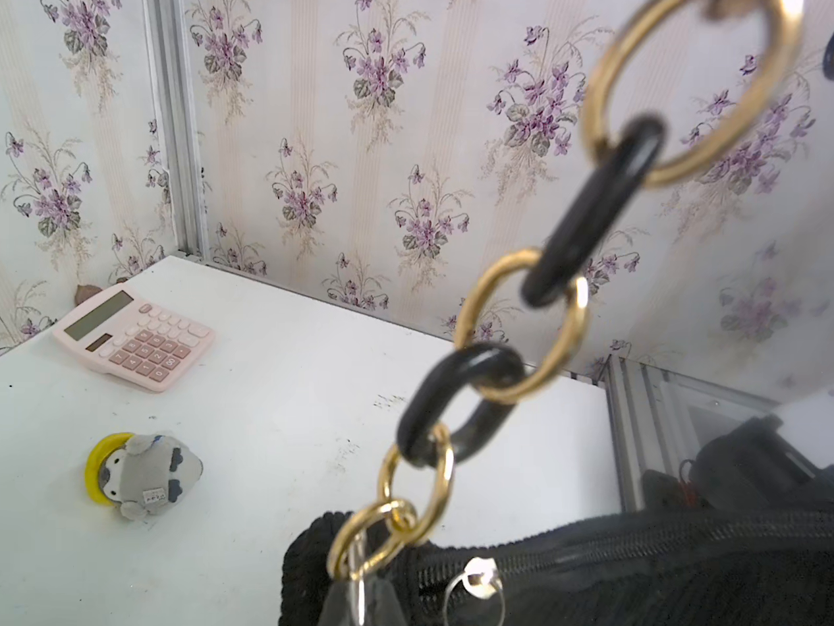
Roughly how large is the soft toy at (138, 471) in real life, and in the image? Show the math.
Real size ≈ 8.0 cm
Opposite edges: (105, 438), (171, 504)
Size in the image = sqrt((171 - 105)^2 + (504 - 438)^2) = 93 px
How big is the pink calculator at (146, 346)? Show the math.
Real size ≈ 15.5 cm
Opposite edges: (72, 310), (188, 367)
Size in the image = sqrt((188 - 72)^2 + (367 - 310)^2) = 129 px
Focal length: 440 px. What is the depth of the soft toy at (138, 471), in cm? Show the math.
Distance = focal length * real size / size in the image = 440 * 8.0 / 93 = 37.8 cm
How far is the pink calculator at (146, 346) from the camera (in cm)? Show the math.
Distance = focal length * real size / size in the image = 440 * 15.5 / 129 = 52.9 cm
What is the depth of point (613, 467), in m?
0.50
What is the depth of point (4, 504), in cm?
37.9
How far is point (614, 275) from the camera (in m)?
0.62
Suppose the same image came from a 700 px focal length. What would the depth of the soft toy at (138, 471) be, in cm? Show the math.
Distance = focal length * real size / size in the image = 700 * 8.0 / 93 = 60.2 cm
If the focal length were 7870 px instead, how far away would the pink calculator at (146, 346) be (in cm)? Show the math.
Distance = focal length * real size / size in the image = 7870 * 15.5 / 129 = 945.6 cm
